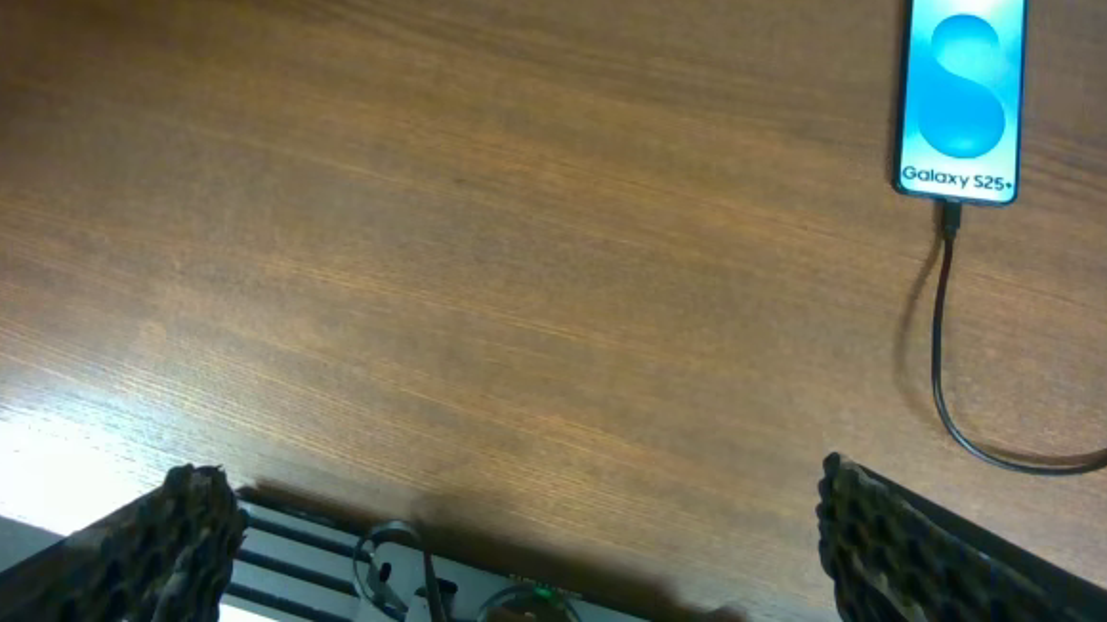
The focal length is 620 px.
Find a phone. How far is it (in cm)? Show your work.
Position in the image: (962, 67)
Opposite edges: (903, 85), (1021, 92)
Apparent span = sqrt((1021 - 903)**2 + (92 - 85)**2) = 118 px
Physical span ~ 7.6 cm
Depth = focal length * physical span / apparent span = 620 * 7.6 / 118 = 39.9 cm
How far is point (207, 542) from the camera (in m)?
0.087
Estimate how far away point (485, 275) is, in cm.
40.9
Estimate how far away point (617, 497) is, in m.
0.387
